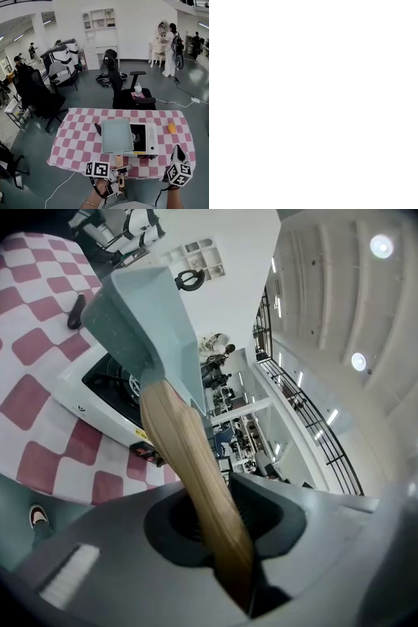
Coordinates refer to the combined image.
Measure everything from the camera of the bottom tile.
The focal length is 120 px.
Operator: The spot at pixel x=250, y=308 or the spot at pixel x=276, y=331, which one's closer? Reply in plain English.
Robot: The spot at pixel x=250, y=308 is nearer.
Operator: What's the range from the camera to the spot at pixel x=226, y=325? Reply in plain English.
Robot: Close to 2.89 m.
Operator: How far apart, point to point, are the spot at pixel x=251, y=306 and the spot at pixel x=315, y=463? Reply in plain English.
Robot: About 4.60 m, straight-line.
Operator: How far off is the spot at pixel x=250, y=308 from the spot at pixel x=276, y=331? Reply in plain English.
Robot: 6.67 m
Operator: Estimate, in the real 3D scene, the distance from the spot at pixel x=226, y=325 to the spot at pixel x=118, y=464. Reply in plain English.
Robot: ~3.79 m
